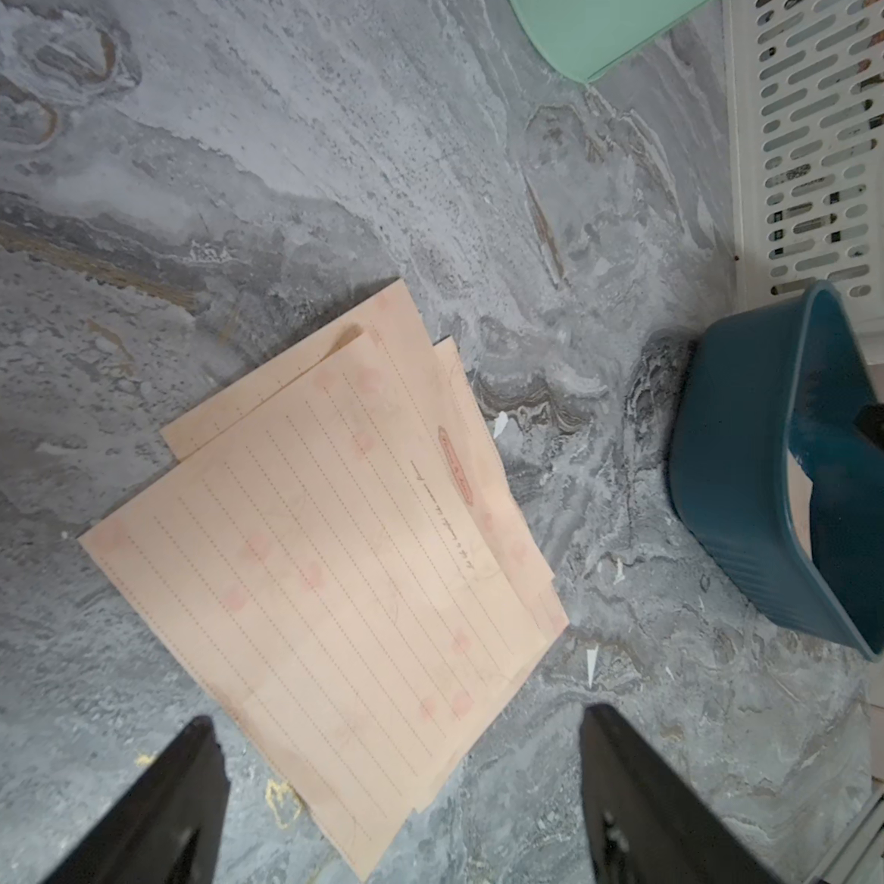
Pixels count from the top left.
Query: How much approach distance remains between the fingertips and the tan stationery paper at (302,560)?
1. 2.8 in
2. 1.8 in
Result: 1
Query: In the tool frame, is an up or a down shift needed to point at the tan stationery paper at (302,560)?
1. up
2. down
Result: 2
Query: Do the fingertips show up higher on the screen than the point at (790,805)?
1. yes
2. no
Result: 1
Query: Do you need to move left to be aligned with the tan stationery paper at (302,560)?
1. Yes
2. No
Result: 1
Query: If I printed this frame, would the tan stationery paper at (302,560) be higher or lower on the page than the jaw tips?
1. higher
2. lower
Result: 1
